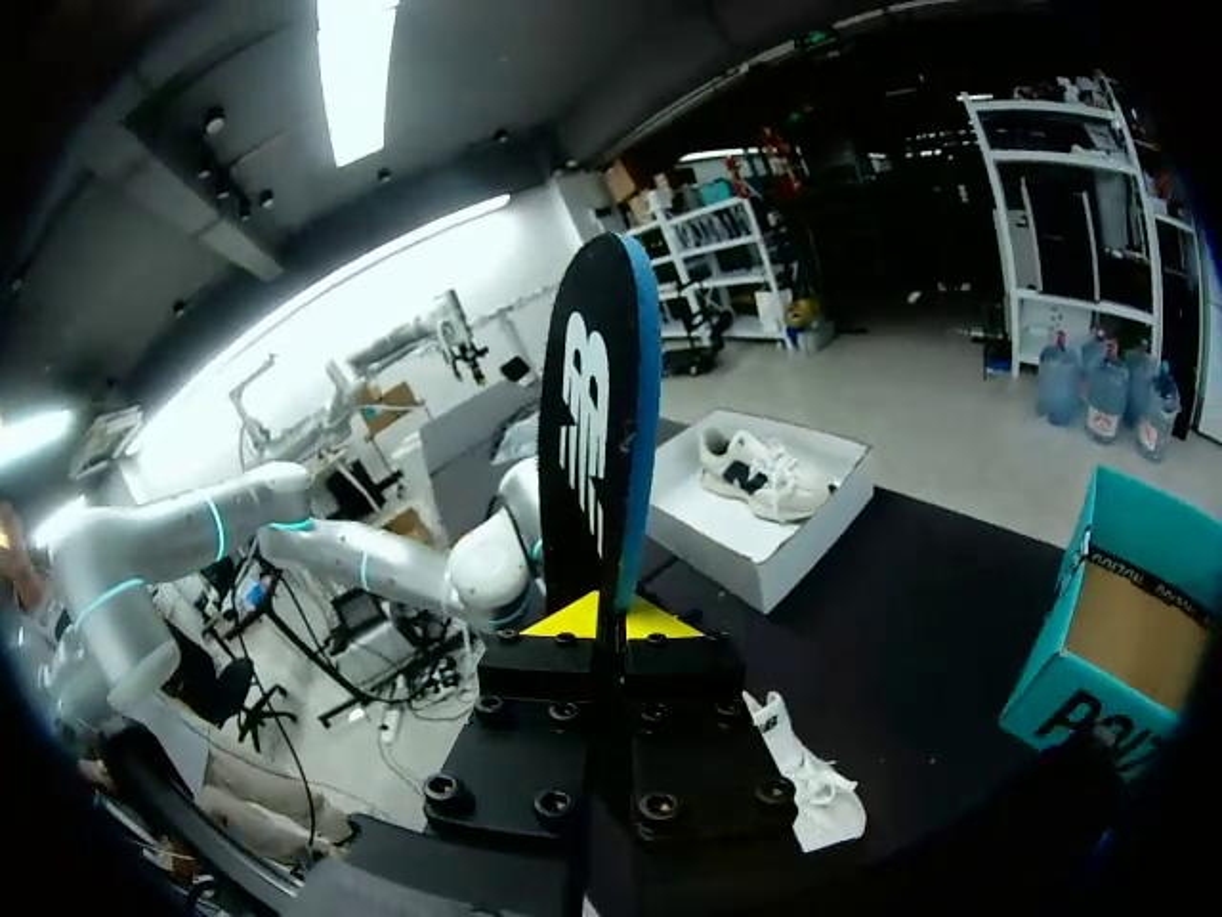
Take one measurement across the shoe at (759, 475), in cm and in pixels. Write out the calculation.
Physical size ≈ 11.5 cm
Edges: (746, 503), (776, 443)
Size in pixels = √((776 − 746)² + (503 − 443)²) = 67 px
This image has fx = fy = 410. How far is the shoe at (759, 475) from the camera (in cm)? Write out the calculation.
Distance = focal length × physical size / size in pixels = 410 × 11.5 / 67 = 70.4 cm
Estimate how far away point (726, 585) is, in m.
0.55
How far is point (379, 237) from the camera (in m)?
3.55
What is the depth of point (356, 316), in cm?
365.4
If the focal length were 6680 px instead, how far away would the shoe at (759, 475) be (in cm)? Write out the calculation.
Distance = focal length × physical size / size in pixels = 6680 × 11.5 / 67 = 1146.6 cm
